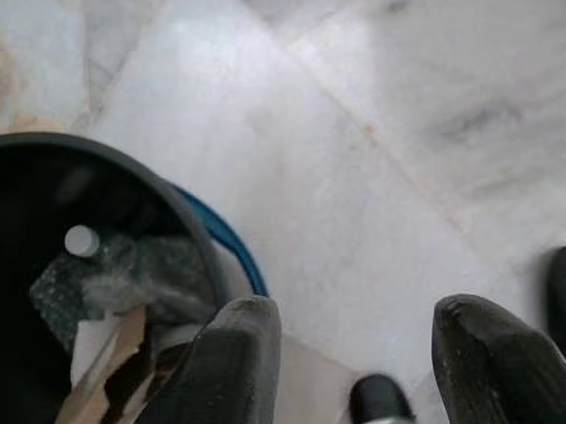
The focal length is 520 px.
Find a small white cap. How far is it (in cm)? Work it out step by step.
Pixel: (80, 240)
Endpoints: (66, 236), (98, 246)
Size in the image = sqrt((98 - 66)^2 + (246 - 236)^2) = 34 px
True size: about 3.0 cm
Depth = focal length * true size / size in the image = 520 * 3.0 / 34 = 45.9 cm
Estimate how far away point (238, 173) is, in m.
0.633
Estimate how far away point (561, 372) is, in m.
0.067
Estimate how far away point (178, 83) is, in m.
0.641
